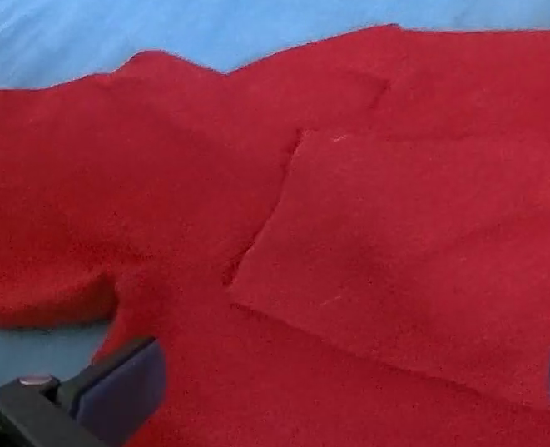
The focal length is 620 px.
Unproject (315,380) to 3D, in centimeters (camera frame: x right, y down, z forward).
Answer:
(1.1, 4.6, 17.7)

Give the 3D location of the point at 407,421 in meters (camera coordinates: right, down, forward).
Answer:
(0.036, 0.055, 0.163)

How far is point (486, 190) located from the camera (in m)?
0.213

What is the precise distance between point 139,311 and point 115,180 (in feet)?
0.215

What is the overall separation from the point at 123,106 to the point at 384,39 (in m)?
0.127

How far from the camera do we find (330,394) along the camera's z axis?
173 millimetres

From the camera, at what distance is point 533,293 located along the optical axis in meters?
0.182

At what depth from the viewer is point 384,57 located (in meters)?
0.273

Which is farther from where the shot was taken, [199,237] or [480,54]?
[480,54]

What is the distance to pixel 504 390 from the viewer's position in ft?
0.534

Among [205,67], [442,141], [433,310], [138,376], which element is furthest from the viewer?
[205,67]

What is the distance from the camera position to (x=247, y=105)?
0.864ft

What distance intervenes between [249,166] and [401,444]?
0.402ft

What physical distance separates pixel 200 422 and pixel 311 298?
2.08 inches

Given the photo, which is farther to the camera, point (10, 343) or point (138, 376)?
point (10, 343)

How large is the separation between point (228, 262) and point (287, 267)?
0.069 feet

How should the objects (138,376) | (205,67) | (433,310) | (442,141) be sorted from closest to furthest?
(138,376), (433,310), (442,141), (205,67)

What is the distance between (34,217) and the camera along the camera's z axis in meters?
0.242

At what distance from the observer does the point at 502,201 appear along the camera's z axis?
20.8 centimetres

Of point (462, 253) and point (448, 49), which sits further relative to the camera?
point (448, 49)

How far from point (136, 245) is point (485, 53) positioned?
175 millimetres

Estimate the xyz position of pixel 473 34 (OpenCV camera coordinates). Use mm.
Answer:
(94, -92, 278)

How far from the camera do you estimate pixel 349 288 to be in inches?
7.72
